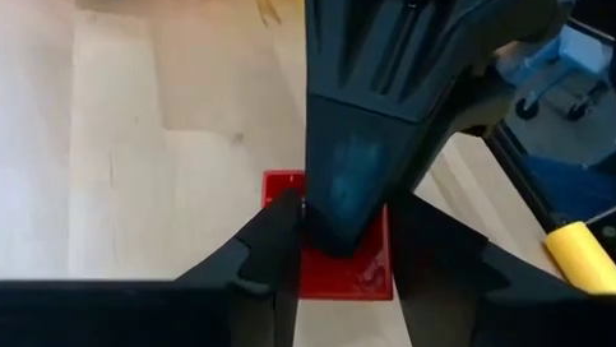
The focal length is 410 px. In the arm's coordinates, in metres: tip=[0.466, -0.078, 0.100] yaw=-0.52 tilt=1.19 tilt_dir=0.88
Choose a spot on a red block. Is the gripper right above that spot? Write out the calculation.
Red block: pixel (329, 262)
Where the gripper would land: (333, 207)
Gap right in the picture ≈ -0.002 m
Gap up in the picture ≈ -0.016 m
Picture right, in the arm's axes = (cos(yaw), sin(yaw)) = (cos(-0.52), sin(-0.52)) = (0.868, -0.497)
Picture up, in the arm's axes = (-sin(yaw), cos(yaw)) = (0.497, 0.868)
Move = gap right × picture right + gap up × picture up = -0.002 × (0.868, -0.497) + (-0.016) × (0.497, 0.868) = (-0.010, -0.013) m
Goal = tip + move = (0.466, -0.078) + (-0.010, -0.013) = (0.456, -0.091) m
Length of the move = √((-0.010)² + (-0.013)²) = 0.016 m
Lined up (within 0.02 m)? 0.016 < 0.02, so yes
